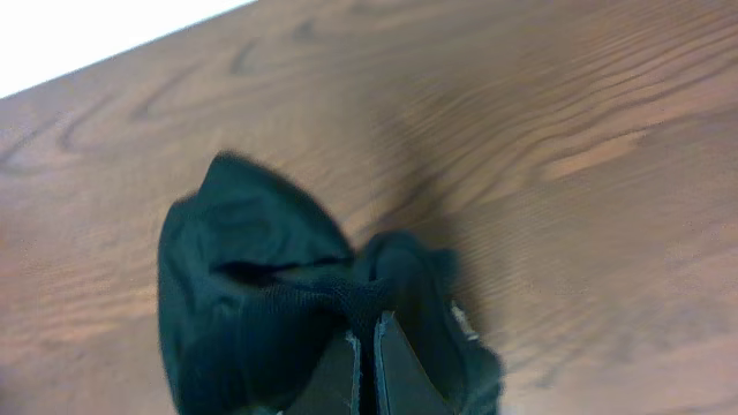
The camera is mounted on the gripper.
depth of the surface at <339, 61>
It's roughly 439 mm from the lens.
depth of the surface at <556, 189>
It's roughly 375 mm from the lens.
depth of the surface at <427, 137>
It's roughly 405 mm from the lens.
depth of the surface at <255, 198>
It's roughly 389 mm from the lens.
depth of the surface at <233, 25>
It's roughly 471 mm from the lens.
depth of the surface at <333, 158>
It's roughly 415 mm from the lens.
